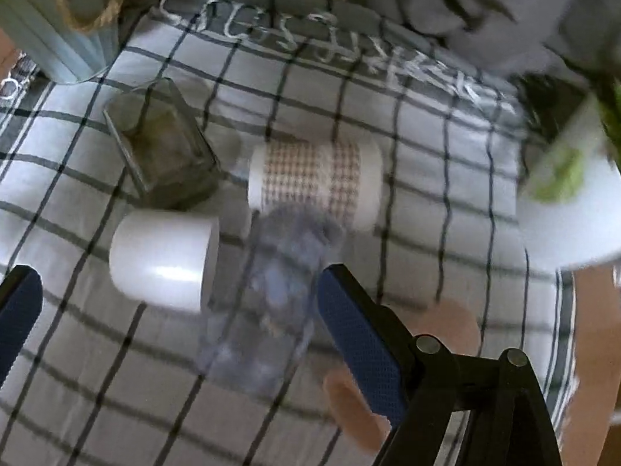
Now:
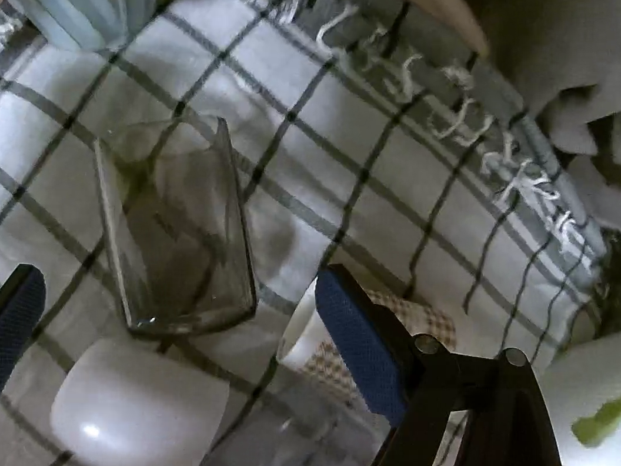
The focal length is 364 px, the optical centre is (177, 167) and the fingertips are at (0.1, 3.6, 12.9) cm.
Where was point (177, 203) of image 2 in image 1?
[161, 142]
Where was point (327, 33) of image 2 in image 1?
[230, 27]
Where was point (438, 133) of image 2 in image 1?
[324, 59]
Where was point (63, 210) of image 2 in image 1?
[92, 169]
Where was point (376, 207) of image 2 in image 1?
[295, 115]
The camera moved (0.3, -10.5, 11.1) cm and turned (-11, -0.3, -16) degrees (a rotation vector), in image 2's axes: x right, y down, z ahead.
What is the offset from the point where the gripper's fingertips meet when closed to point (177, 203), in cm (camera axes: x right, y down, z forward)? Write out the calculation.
Same point in image 1: (161, 142)
Lens distortion: small
Corrected for the turn = (161, 142) rotated by (11, 0.3, 16) degrees = (180, 68)
Shift in y = 68 − 203 = -135 px
Pixels from centre = 68 − 167 = -99 px
Depth = (focal length × move down − pixels from centre × move ahead) / shift = (364 × (-10.5) − (-99) × 11.1) / (-135) = (-3822 − (-1098.9)) / (-135) = -2723.1 / (-135) = 20.2 cm
Right of the camera = (x − centre x) × depth / focal length = (177 − 177) × 20.2 / 364 = 0.0 cm
Down from the camera = (y − centre y) × depth / focal length = (203 − 167) × 20.2 / 364 = 2.0 cm
Offset = (right, down, depth) − fingertips = (0.0, 2.0, 20.2) − (0.1, 3.6, 12.9) = (-0.1, -1.6, 7.3) cm
Is that point where the fingertips would close? no
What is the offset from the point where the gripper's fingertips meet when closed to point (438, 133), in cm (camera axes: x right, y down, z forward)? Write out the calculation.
Same point in image 1: (324, 59)
Lens distortion: large, but it has little effect on this depth
Corrected for the turn = (324, 59) rotated by (11, 0.3, 16) degrees = (372, 28)
Shift in y = 28 − 133 = -105 px
Pixels from centre = 28 − 167 = -139 px
Depth = (focal length × move down − pixels from centre × move ahead) / shift = (364 × (-10.5) − (-139) × 11.1) / (-105) = (-3822 − (-1542.9)) / (-105) = -2279.1 / (-105) = 21.7 cm
Right of the camera ≈ 19.3 cm
Down from the camera ≈ -2.5 cm
Offset = (right, down, depth) − fingertips = (19.3, -2.5, 21.7) − (0.1, 3.6, 12.9) = (19.2, -6.1, 8.8) cm
Is that point where the fingertips would close? no
